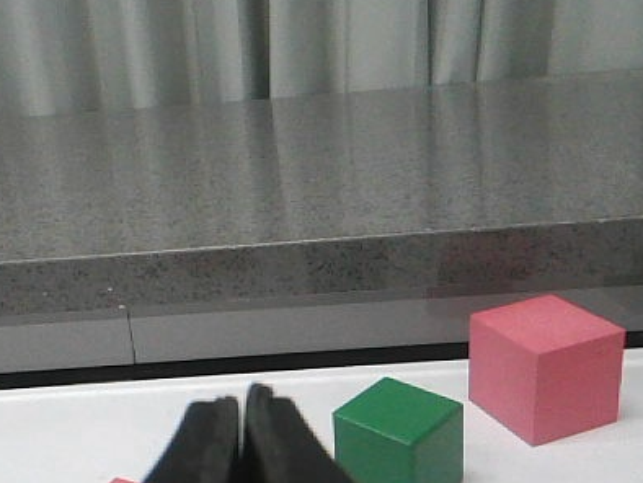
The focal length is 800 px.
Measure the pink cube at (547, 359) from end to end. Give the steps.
Real size ~ 9.1 cm
Edge pixels: (547, 296), (547, 441)
Size in pixels = 441 - 296 = 145 px
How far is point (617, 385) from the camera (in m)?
0.47
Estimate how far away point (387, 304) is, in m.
0.55
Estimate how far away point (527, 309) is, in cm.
49.1
